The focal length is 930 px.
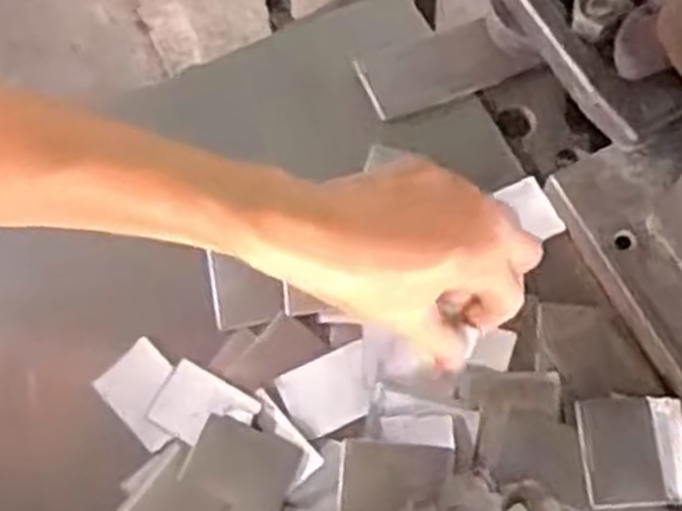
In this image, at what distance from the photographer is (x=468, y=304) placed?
0.40 meters

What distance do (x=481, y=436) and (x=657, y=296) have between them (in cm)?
10.9

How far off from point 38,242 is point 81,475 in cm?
11.8

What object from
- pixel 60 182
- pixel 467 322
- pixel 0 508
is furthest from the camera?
pixel 0 508

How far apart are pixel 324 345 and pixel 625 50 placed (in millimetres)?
203

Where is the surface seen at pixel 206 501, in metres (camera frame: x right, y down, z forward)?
(-0.061, 0.112, 0.424)

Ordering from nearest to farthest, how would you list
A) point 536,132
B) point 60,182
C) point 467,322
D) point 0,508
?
1. point 60,182
2. point 467,322
3. point 0,508
4. point 536,132

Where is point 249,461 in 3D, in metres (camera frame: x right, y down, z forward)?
(-0.042, 0.096, 0.431)

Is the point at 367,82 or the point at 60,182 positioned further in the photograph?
the point at 367,82

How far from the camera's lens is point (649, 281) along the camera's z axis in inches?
17.65

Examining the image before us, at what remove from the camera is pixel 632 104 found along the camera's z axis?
470 millimetres

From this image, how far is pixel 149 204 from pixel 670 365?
0.26 meters

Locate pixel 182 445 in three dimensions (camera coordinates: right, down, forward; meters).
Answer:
(-0.074, 0.089, 0.434)

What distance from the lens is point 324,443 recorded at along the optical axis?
435 millimetres

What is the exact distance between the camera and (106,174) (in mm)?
334

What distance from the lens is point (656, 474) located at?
0.43m

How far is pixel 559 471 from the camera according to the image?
0.43 meters

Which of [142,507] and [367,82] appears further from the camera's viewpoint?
[367,82]

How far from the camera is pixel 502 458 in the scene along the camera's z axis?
0.43m

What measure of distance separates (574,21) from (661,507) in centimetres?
24.0

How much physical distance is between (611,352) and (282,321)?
0.528 ft

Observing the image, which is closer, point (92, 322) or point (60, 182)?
point (60, 182)

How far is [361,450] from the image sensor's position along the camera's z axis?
1.410ft
